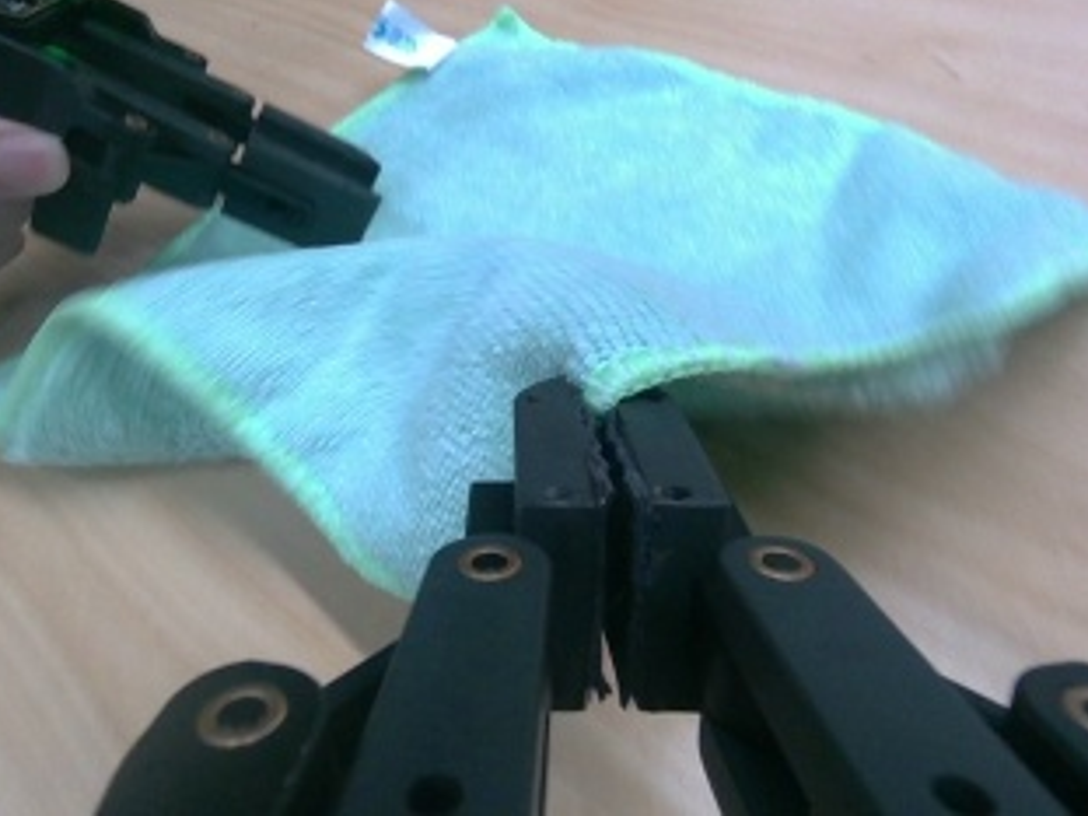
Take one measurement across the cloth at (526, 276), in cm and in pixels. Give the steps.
Real span ≈ 27.4 cm
Endpoints: (9, 461), (919, 137)
Apparent span = √((919 − 9)² + (461 − 137)²) = 966 px
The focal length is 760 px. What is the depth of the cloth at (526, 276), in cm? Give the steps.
Distance from the camera = focal length × real span ÷ apparent span = 760 × 27.4 ÷ 966 = 21.6 cm
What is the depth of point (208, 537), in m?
0.187
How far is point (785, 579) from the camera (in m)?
0.068
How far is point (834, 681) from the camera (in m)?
0.055
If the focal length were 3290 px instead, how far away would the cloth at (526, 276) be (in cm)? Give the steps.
Distance from the camera = focal length × real span ÷ apparent span = 3290 × 27.4 ÷ 966 = 93.3 cm
